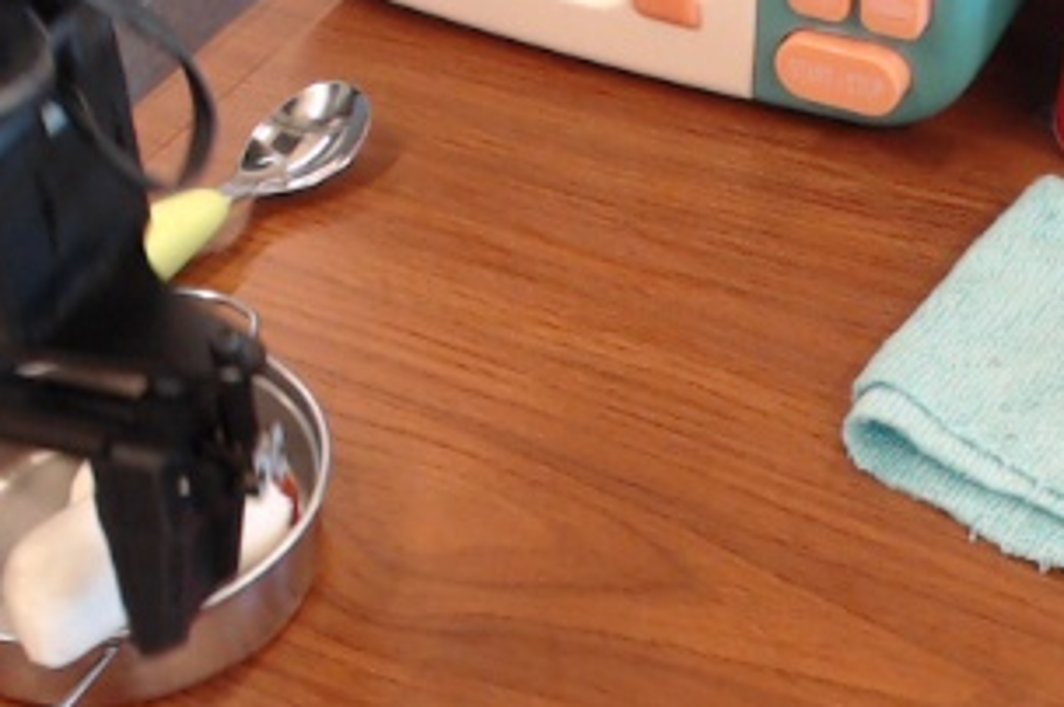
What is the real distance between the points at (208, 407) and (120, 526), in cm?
2.7
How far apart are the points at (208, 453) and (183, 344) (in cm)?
2.0
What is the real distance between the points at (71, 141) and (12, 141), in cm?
2.6
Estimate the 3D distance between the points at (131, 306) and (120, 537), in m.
0.04
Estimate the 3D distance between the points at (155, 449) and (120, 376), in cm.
1.4
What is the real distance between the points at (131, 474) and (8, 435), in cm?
3.2
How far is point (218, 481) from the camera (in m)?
0.38
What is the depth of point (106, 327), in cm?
36.4
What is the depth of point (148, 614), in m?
0.39
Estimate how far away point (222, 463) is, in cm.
37.1
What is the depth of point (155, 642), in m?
0.40
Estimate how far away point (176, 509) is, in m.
0.37
